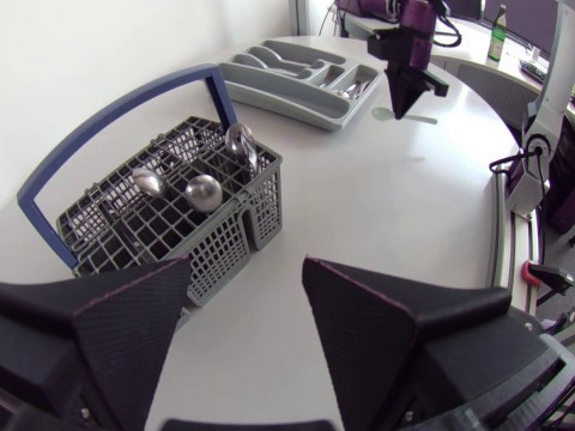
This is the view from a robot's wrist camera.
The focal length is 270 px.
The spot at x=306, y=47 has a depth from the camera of 62.1cm.
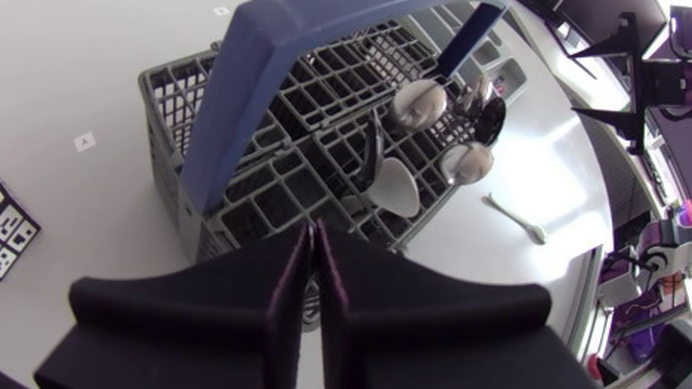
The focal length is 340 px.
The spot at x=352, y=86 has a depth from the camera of 20.4cm.
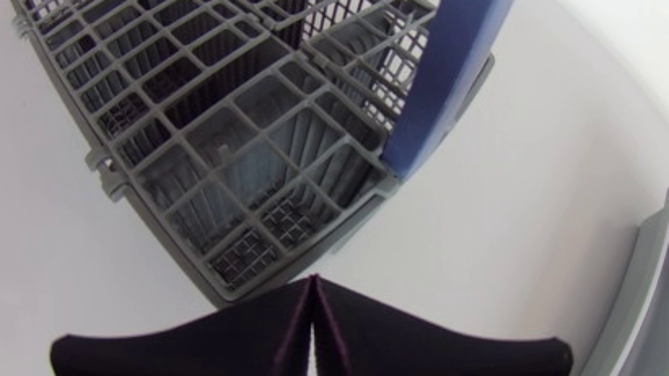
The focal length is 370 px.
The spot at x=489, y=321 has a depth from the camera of 22.4cm.
